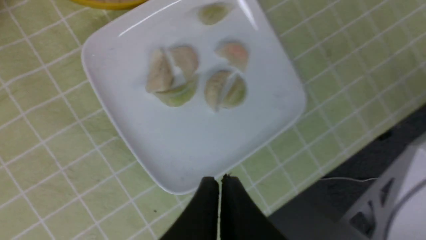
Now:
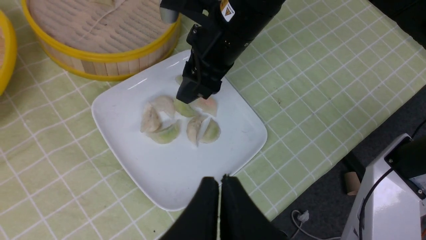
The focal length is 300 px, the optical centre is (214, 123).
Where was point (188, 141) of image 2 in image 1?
[205, 104]
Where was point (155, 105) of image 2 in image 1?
[168, 53]
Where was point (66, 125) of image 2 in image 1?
[49, 72]
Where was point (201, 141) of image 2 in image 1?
[222, 106]
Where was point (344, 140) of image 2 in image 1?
[394, 111]
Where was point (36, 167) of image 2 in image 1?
[12, 128]
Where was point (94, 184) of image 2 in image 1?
[86, 153]
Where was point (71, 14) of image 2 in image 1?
out of view
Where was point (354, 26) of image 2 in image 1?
out of view
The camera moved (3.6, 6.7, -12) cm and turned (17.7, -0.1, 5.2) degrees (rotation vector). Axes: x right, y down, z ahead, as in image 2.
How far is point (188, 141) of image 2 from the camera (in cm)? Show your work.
Match in image 1: (205, 104)
Lens distortion: small
With the camera's turn undone = (205, 104) rotated by (-17.7, 0.1, -5.2) degrees = (208, 199)
Shift in y = 199 - 141 = 58 px
Pixels from centre = 199 - 123 = 76 px
Depth = (focal length × move down - pixels from centre × move ahead) / shift = (300 × 6.7 - 76 × (-12)) / 58 = (2010 - (-912)) / 58 = 2922 / 58 = 50.4 cm
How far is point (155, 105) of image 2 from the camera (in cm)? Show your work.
Match in image 1: (168, 53)
Lens distortion: small
With the camera's turn undone = (168, 53) rotated by (-17.7, 0.1, -5.2) degrees = (168, 151)
Shift in y = 151 - 105 = 46 px
Pixels from centre = 151 - 123 = 28 px
Depth = (focal length × move down - pixels from centre × move ahead) / shift = (300 × 6.7 - 28 × (-12)) / 46 = (2010 - (-336)) / 46 = 2346 / 46 = 51.0 cm
